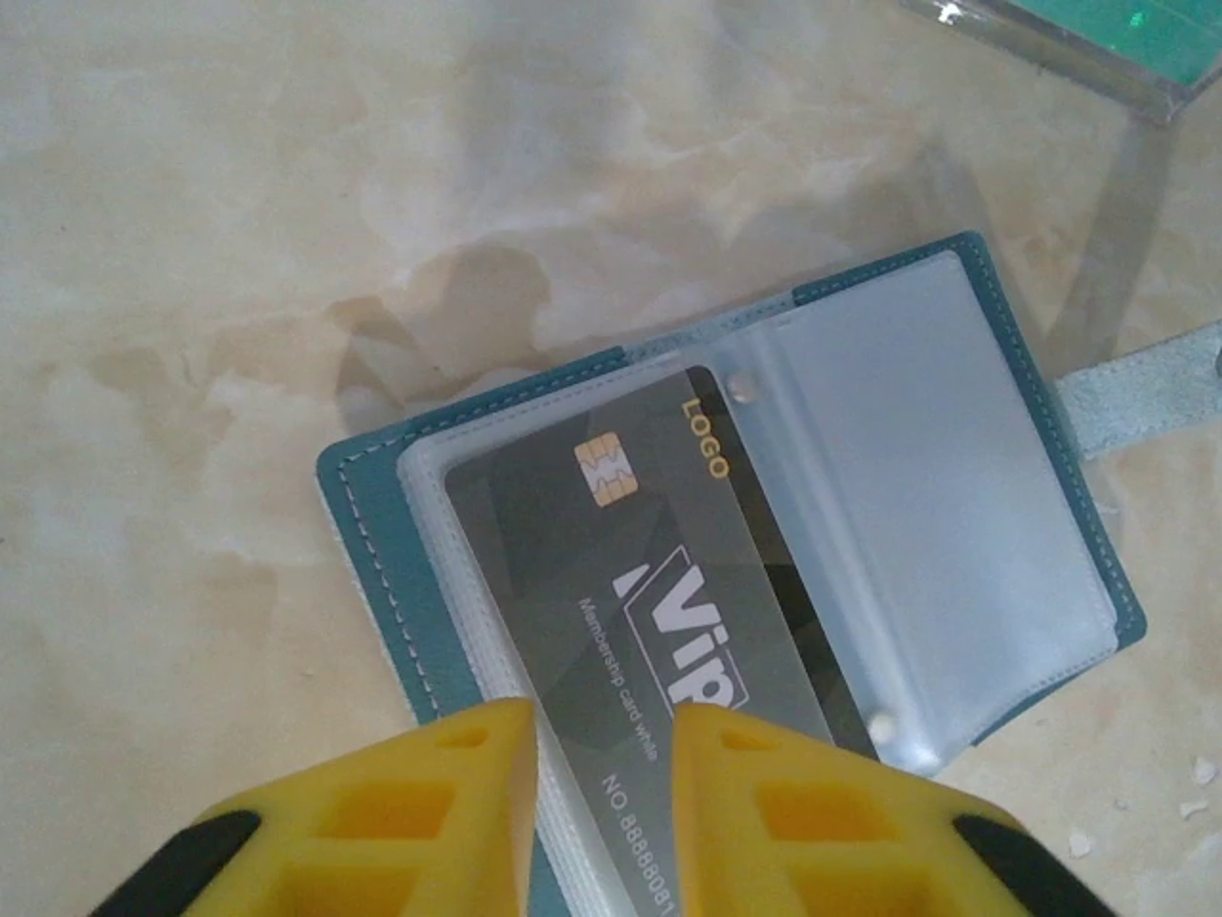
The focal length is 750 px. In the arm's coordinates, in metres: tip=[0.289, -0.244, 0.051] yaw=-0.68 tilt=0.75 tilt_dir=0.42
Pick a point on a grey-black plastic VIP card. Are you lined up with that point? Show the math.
Grey-black plastic VIP card: at (631, 574)
Spot straight below the gripper: (536, 713)
Gap right in the image ≈ 0.015 m
Gap up in the image ≈ 0.023 m
Image right, in the arm's axes = (cos(yaw), sin(yaw)) = (cos(-0.68), sin(-0.68)) = (0.778, -0.629)
Image up, in the arm's axes = (-sin(yaw), cos(yaw)) = (0.629, 0.778)
Move = gap right * image right + gap up * image up = 0.015 * (0.778, -0.629) + 0.023 * (0.629, 0.778) = (0.026, 0.008) m
New position = tip + move = (0.289, -0.244) + (0.026, 0.008) = (0.315, -0.236) m
Length of the move = sqrt(0.026^2 + 0.008^2) = 0.027 m
Lined up (within 0.02 m)? 0.027 >= 0.02, so no
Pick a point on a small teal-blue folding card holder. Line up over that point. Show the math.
Small teal-blue folding card holder: at (365, 526)
Spot straight below the gripper: (536, 713)
Gap right in the image ≈ -0.027 m
Gap up in the image ≈ 0.029 m
Image right, in the arm's axes = (cos(yaw), sin(yaw)) = (cos(-0.68), sin(-0.68)) = (0.778, -0.629)
Image up, in the arm's axes = (-sin(yaw), cos(yaw)) = (0.629, 0.778)
Move = gap right * image right + gap up * image up = -0.027 * (0.778, -0.629) + 0.029 * (0.629, 0.778) = (-0.003, 0.040) m
New position = tip + move = (0.289, -0.244) + (-0.003, 0.040) = (0.286, -0.204) m
Length of the move = sqrt((-0.003)^2 + 0.040^2) = 0.040 m
Lined up before the move (within 0.02 m)? 0.040 >= 0.02, so no
